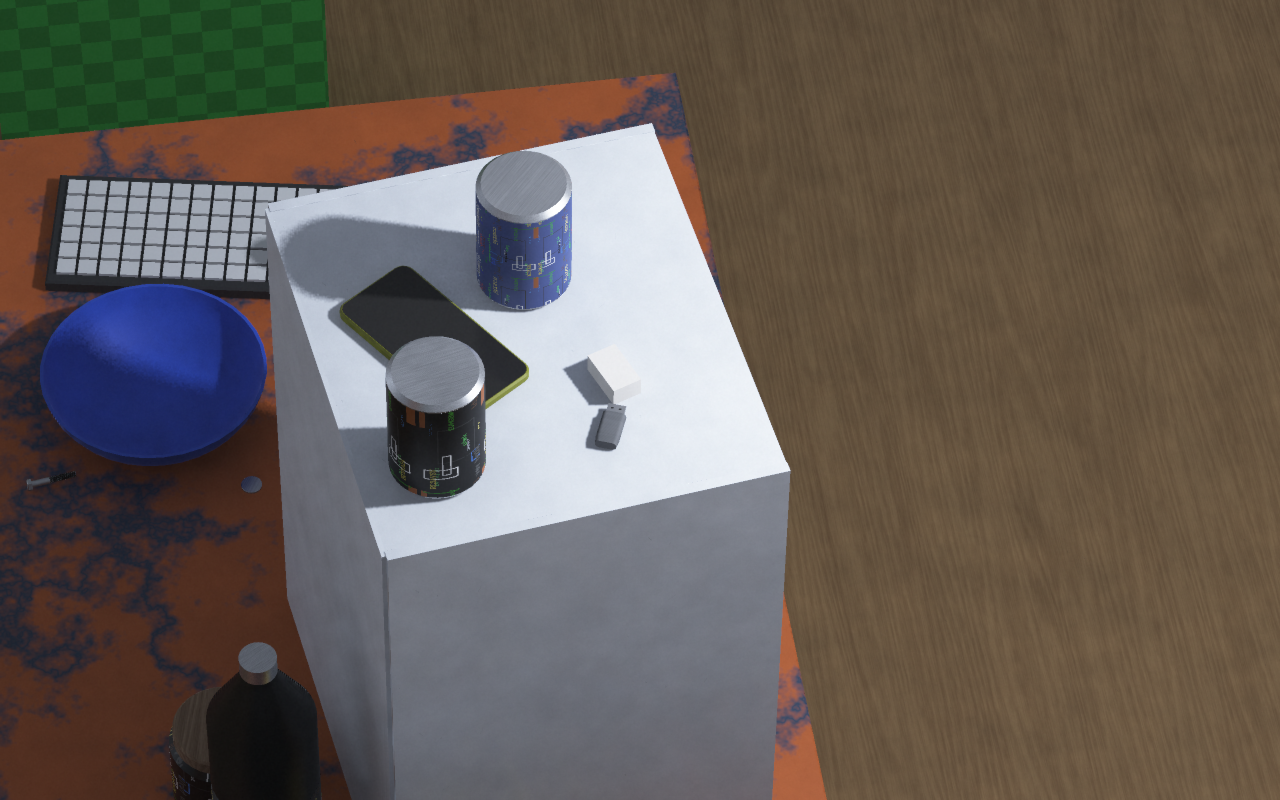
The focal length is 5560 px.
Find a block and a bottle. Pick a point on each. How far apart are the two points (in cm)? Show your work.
Block: pixel (614, 374), depth ≈ 425.4 cm
Bottle: pixel (263, 733), depth ≈ 436.4 cm
Gap across the image ≈ 39.4 cm
Depth gap = 436.4 − 425.4 = 11.0 cm
Total distance = √(gap across the image² + depth gap²) = √(39.4² + 11.0²) = 40.9 cm
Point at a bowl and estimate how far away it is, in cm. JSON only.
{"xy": [153, 374], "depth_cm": 491.9}
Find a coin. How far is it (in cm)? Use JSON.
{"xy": [251, 484], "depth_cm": 484.4}
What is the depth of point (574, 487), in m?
4.205
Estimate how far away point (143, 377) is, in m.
4.917
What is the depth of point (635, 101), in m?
5.141
